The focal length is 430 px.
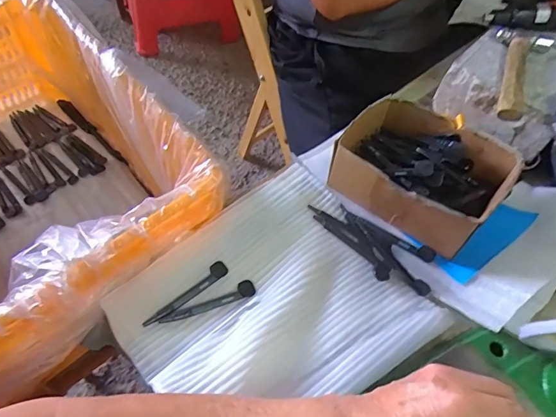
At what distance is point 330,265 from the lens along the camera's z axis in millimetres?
442

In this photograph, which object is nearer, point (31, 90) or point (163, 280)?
point (163, 280)

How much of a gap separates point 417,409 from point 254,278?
0.204 m

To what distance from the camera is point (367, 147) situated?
19.62 inches

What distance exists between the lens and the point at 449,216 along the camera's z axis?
410 millimetres

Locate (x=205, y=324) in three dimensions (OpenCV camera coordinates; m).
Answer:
(-0.068, 0.109, 0.396)

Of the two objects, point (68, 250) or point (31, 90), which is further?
point (31, 90)

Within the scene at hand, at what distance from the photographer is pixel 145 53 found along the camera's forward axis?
132.5cm

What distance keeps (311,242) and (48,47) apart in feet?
1.770

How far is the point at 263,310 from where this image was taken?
0.400m

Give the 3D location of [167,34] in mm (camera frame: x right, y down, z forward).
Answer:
(-347, -547, 1309)

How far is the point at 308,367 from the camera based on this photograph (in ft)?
1.230

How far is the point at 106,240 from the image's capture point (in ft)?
1.311

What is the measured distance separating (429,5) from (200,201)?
56.1 cm

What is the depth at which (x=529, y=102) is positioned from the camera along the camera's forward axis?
1.648 ft

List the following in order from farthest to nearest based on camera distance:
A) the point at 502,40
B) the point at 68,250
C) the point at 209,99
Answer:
the point at 209,99
the point at 502,40
the point at 68,250

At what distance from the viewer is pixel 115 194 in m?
0.684

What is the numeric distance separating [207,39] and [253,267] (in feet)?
3.562

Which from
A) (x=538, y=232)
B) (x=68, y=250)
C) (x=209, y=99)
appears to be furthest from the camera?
(x=209, y=99)

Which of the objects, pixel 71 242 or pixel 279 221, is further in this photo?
pixel 279 221

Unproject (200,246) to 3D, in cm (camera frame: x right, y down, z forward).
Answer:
(-8.1, 4.0, 43.9)

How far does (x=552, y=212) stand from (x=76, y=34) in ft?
1.950

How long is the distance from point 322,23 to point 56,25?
0.421 meters
